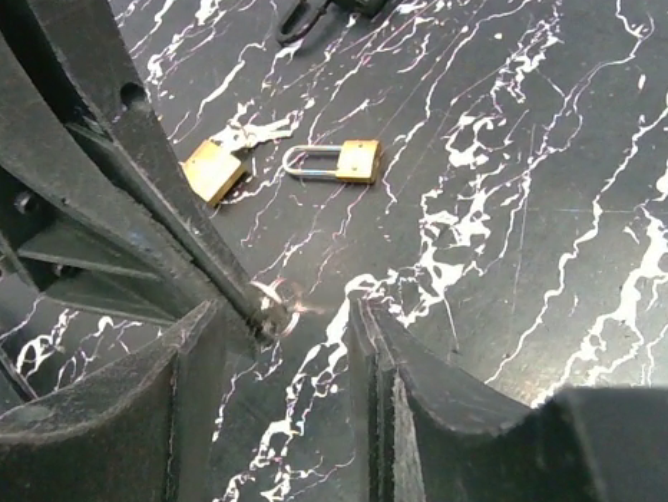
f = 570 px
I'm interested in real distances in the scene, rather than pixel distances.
distance from point [489, 491] to point [65, 271] is roughly 17.1 cm
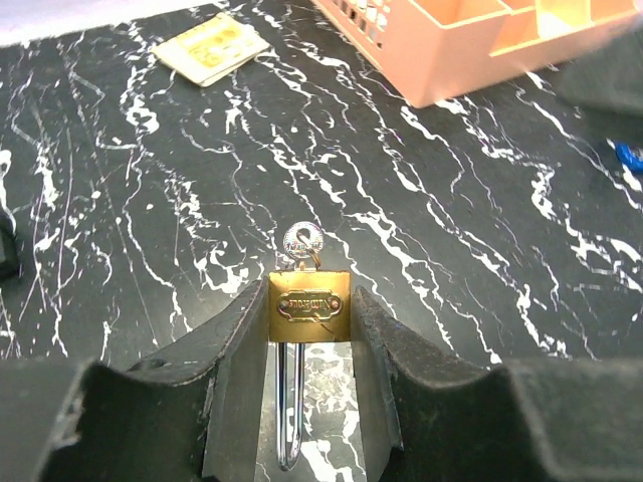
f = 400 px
distance from point [294, 72] to point [343, 392] is roughly 34.0 cm
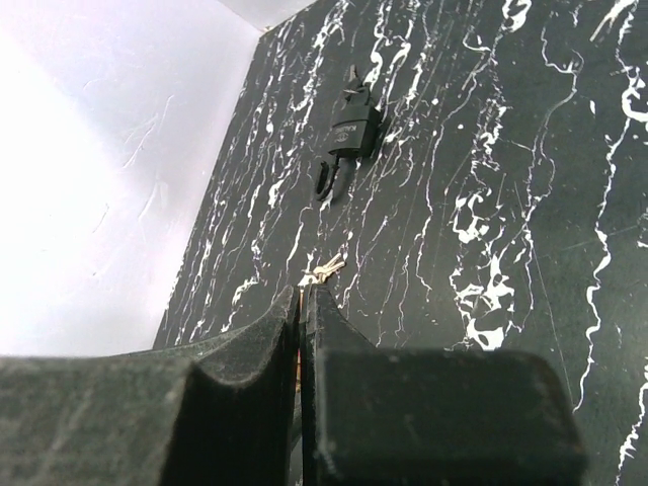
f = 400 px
distance from point [190, 336] to point [573, 255] is roughly 53.7 cm
